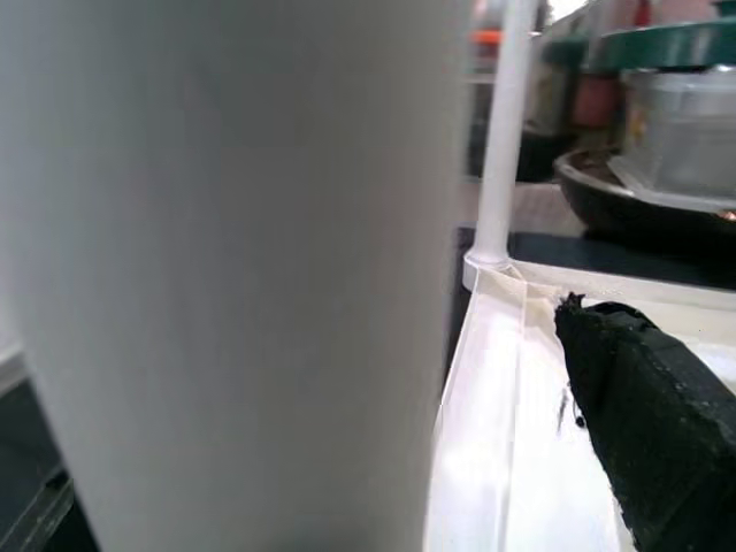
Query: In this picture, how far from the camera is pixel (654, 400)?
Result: From where the picture was taken, pixel (654, 400) is about 69 millimeters away.
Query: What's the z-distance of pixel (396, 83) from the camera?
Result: The distance from the camera to pixel (396, 83) comes out to 49 millimeters.
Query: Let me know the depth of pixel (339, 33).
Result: As far as I can tell, pixel (339, 33) is 38 millimeters from the camera.
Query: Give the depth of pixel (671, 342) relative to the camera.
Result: From the viewpoint of this photo, pixel (671, 342) is 77 millimeters away.
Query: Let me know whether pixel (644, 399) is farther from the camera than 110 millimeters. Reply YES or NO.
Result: NO.
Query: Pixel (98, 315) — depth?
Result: The camera sees pixel (98, 315) at a depth of 52 millimeters.
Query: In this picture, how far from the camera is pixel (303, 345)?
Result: In camera coordinates, pixel (303, 345) has a depth of 52 millimeters.
